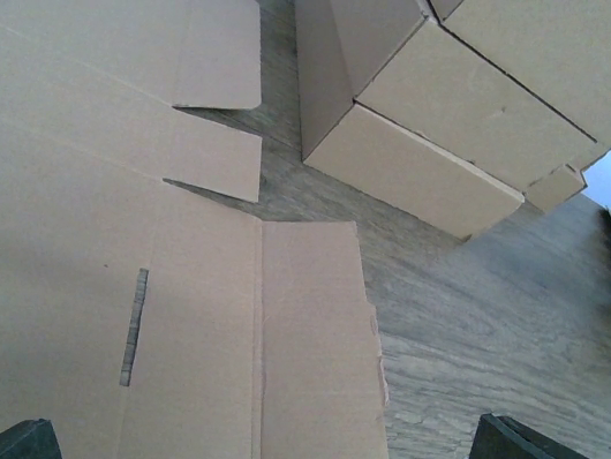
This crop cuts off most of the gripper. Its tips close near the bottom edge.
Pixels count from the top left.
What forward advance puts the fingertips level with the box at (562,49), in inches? 8.6 in.
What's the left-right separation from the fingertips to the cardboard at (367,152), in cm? Right 7.5 cm.
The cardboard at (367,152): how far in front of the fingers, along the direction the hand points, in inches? 10.4 in.
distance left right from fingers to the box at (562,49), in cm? Right 17.2 cm.
